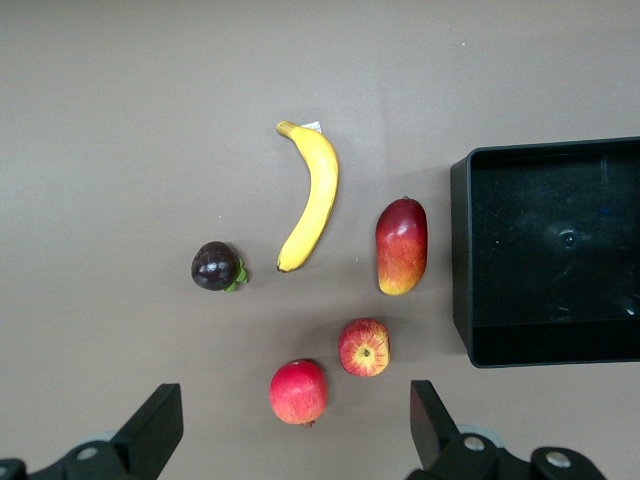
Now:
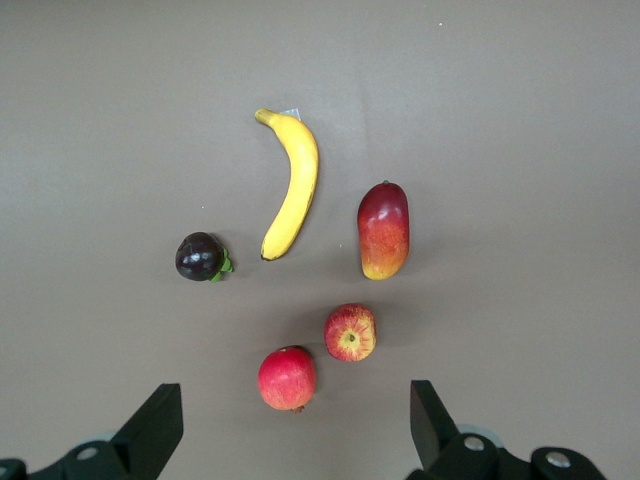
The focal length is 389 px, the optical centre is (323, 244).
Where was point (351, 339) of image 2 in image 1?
[366, 354]
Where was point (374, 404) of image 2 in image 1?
[386, 421]
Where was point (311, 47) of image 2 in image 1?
[334, 62]
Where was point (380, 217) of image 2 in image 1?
[399, 233]
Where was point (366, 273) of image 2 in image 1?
[382, 288]
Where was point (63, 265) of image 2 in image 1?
[78, 270]
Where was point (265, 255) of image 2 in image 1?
[281, 267]
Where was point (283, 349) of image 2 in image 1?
[296, 362]
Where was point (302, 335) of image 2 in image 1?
[316, 348]
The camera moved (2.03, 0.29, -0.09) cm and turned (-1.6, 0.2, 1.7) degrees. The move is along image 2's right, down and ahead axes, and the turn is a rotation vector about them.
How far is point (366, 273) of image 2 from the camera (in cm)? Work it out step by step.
In image 1: (382, 288)
Lens distortion: small
With the camera's turn undone = (382, 288) rotated by (1.6, -0.2, -1.7) degrees = (382, 275)
Parallax in x = 382 - 366 = 16 px
Pixels from centre = 382 - 323 = 59 px
Depth = (focal length * move right - pixels from centre * move ahead) / parallax = (389 * 2.03 - 59 * (-0.09)) / 16 = (789.67 - (-5.31)) / 16 = 794.98 / 16 = 49.7 cm
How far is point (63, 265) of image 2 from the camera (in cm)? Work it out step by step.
In image 1: (78, 270)
Lens distortion: small
With the camera's turn undone = (78, 270) rotated by (1.6, -0.2, -1.7) degrees = (77, 266)
Parallax in x = 77 - 63 = 14 px
Pixels from centre = 77 - 323 = -246 px
Depth = (focal length * move right - pixels from centre * move ahead) / parallax = (389 * 2.03 - (-246) * (-0.09)) / 14 = (789.67 - 22.14) / 14 = 767.53 / 14 = 54.8 cm
